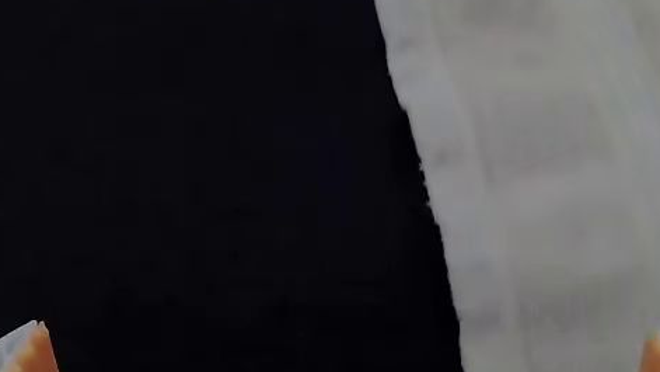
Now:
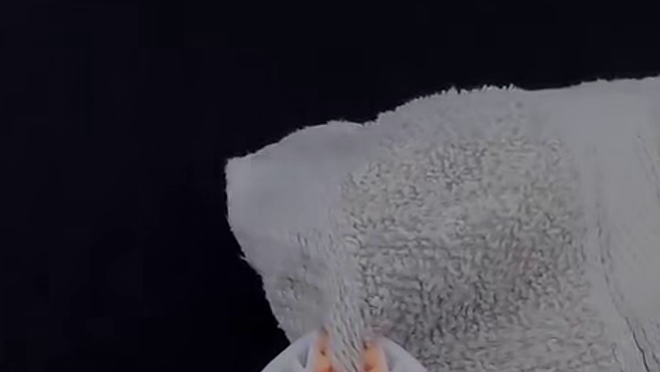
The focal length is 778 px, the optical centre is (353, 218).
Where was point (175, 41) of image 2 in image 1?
out of view
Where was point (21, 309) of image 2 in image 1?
[154, 131]
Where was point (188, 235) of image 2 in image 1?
[311, 87]
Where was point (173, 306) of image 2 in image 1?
[292, 139]
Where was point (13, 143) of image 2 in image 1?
[160, 5]
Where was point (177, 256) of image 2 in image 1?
[300, 101]
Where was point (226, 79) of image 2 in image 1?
out of view
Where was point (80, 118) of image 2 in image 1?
out of view
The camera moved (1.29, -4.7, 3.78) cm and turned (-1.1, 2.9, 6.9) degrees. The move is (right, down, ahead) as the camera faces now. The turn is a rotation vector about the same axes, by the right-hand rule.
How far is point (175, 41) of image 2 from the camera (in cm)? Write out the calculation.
Same point in image 1: out of view, so can't triangulate
Depth by eye ≈ 22.6 cm
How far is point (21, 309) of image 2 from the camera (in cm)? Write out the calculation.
Same point in image 1: (154, 131)
Lens distortion: too large to triangulate
Depth by eye ≈ 18.8 cm
